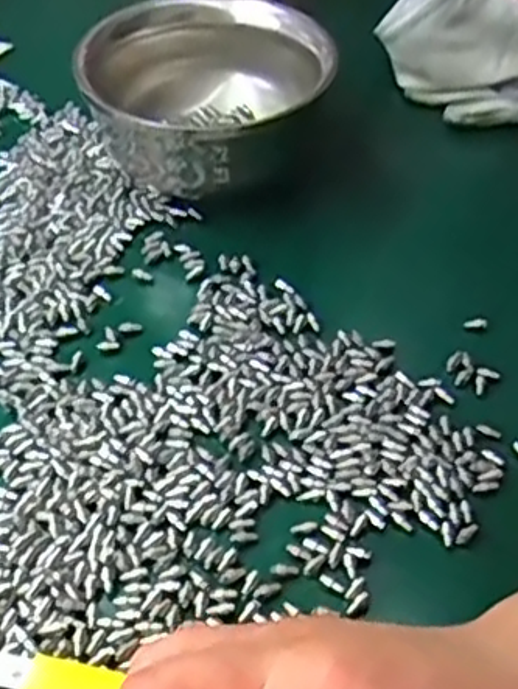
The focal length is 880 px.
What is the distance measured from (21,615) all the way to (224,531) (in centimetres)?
8.0

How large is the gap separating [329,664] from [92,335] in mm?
243

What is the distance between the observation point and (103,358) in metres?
0.402

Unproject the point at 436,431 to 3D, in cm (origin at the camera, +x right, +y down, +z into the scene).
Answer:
(7.5, 3.7, 36.8)

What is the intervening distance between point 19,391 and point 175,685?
0.689 feet

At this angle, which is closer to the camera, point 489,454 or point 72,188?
point 489,454

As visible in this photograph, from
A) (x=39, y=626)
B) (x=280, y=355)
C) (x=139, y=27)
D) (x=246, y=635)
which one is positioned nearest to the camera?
(x=246, y=635)

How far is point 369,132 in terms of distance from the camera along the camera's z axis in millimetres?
553

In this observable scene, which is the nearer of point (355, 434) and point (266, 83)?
point (355, 434)

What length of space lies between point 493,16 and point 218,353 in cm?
27.3

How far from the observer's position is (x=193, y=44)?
0.489 metres

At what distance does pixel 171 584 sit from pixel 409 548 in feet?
0.298

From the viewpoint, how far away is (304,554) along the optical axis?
1.069ft

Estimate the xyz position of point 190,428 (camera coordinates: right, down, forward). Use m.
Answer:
(-0.029, 0.036, 0.370)

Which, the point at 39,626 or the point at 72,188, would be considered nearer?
the point at 39,626

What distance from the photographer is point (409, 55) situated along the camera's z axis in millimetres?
543

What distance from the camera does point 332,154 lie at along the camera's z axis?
1.814 feet

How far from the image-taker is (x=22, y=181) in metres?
0.489

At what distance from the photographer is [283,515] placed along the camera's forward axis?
0.339 meters

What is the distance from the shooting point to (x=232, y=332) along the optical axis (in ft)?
1.351

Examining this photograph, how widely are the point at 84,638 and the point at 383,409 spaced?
15.6cm

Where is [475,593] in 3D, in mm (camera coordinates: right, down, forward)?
(79, 91, 312)

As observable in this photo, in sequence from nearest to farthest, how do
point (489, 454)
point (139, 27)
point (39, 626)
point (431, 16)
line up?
point (39, 626)
point (489, 454)
point (139, 27)
point (431, 16)
